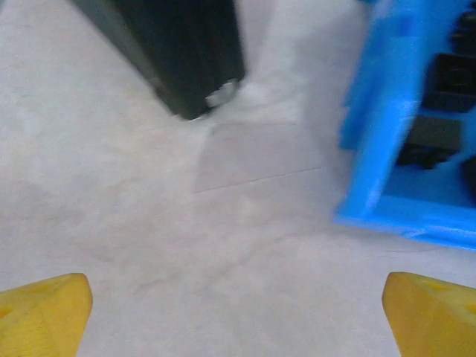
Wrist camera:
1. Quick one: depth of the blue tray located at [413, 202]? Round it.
0.15 meters
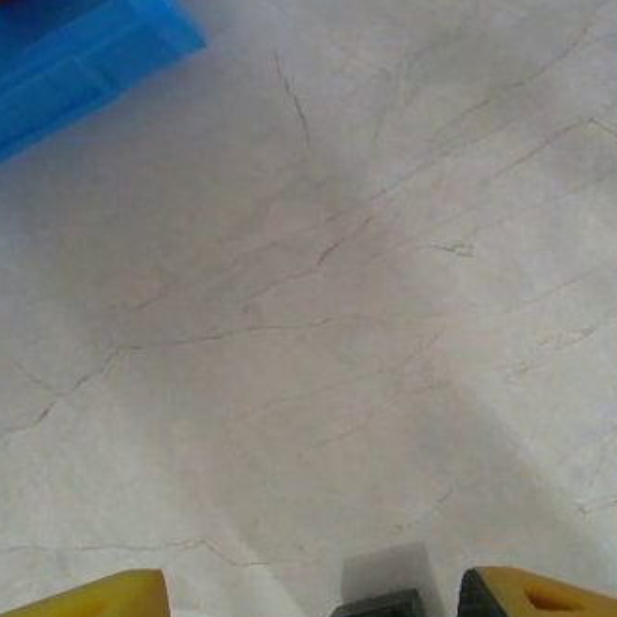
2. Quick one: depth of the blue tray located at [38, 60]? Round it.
0.26 meters
